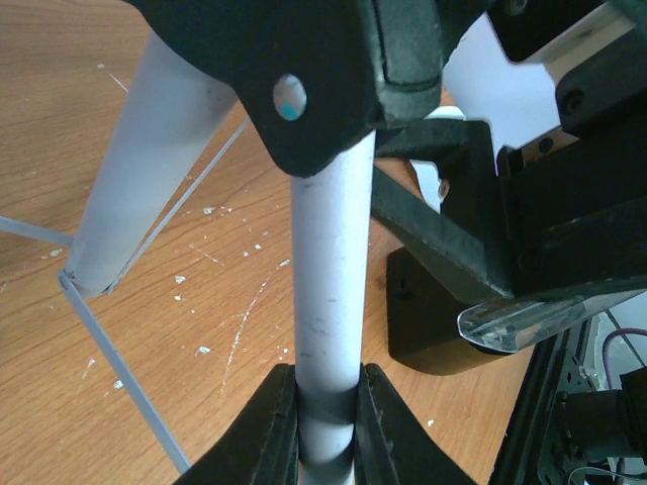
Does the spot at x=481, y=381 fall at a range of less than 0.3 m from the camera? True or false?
false
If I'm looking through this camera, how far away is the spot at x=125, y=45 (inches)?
11.5 in
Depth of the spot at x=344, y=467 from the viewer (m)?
0.085 m
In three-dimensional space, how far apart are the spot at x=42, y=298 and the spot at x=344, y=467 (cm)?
18.9 cm
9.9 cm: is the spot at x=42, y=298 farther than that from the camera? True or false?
true
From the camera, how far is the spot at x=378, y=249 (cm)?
37.4 cm
